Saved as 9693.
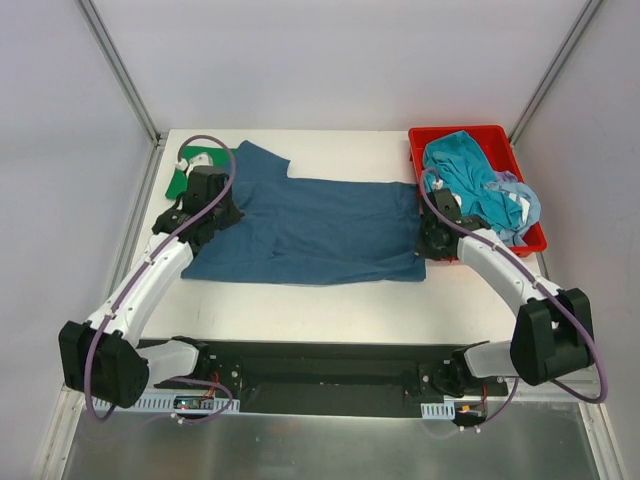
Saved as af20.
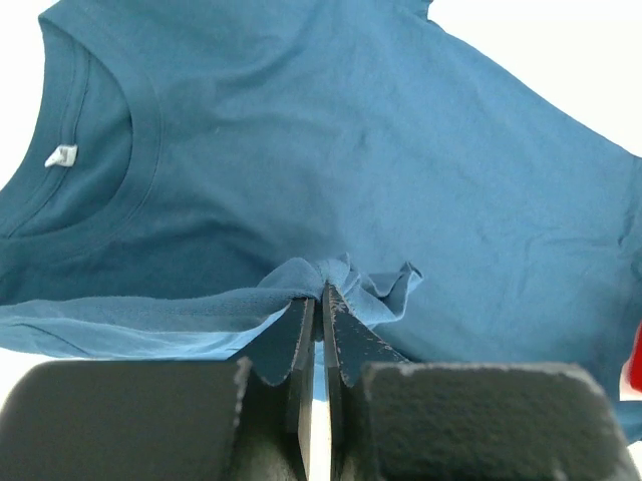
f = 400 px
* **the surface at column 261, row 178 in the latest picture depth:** 0.311 meters
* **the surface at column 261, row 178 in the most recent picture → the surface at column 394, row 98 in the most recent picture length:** 0.141 meters
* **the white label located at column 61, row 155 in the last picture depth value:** 0.268 meters
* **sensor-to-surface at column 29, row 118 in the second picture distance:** 0.262 meters
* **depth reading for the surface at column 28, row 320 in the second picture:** 0.231 meters
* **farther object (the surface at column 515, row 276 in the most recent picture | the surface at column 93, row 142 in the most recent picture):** the surface at column 515, row 276 in the most recent picture
